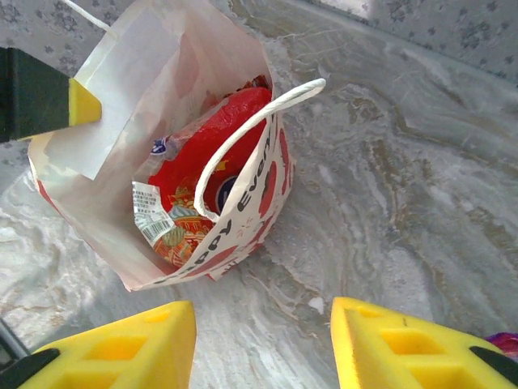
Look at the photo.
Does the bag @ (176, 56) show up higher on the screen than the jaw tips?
yes
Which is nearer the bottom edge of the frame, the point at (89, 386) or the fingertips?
the point at (89, 386)
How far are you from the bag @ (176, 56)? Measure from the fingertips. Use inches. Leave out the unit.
11
